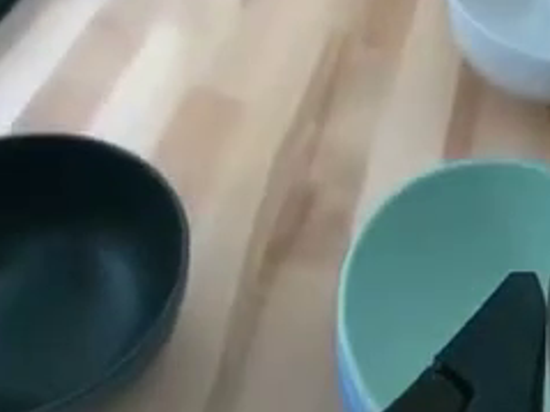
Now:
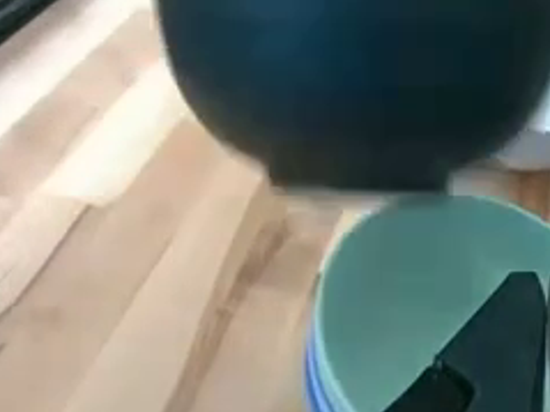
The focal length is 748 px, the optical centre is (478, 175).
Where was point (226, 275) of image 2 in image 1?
[254, 257]
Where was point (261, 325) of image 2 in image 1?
[294, 307]
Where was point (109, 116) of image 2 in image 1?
[114, 95]
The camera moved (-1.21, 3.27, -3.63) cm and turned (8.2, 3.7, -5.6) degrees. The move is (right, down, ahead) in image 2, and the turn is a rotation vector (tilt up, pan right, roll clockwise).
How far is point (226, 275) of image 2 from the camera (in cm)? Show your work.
Same point in image 1: (254, 257)
Lens distortion: small
With the camera's turn undone = (254, 257) rotated by (-8.2, -3.7, 5.6) degrees = (181, 345)
Shift in y = 345 - 275 = 70 px
Pixels from centre = 345 - 175 = 170 px
Depth = (focal length · move down - pixels from centre · move ahead) / shift = (748 · 3.27 - 170 · (-3.63)) / 70 = (2445.96 - (-617.1)) / 70 = 3063.06 / 70 = 43.8 cm
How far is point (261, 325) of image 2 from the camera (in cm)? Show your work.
Same point in image 1: (294, 307)
Lens distortion: small
With the camera's turn undone = (294, 307) rotated by (-8.2, -3.7, 5.6) degrees = (216, 402)
Shift in y = 402 - 325 = 77 px
Pixels from centre = 402 - 175 = 227 px
Depth = (focal length · move down - pixels from centre · move ahead) / shift = (748 · 3.27 - 227 · (-3.63)) / 77 = (2445.96 - (-824.01)) / 77 = 3269.97 / 77 = 42.5 cm
